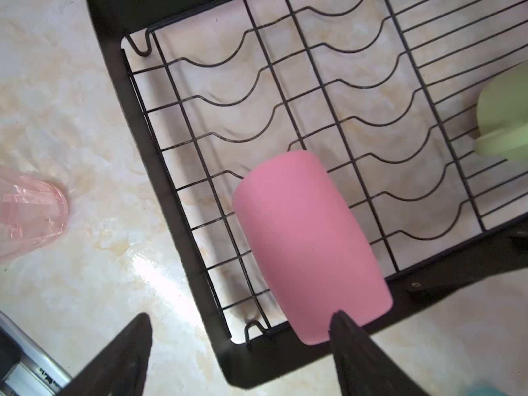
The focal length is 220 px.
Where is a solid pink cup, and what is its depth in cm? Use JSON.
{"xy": [306, 238], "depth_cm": 13.4}
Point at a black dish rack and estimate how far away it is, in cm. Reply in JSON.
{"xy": [502, 250], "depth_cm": 17.7}
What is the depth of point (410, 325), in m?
0.223
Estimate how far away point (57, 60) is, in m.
0.226
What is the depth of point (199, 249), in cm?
22.1
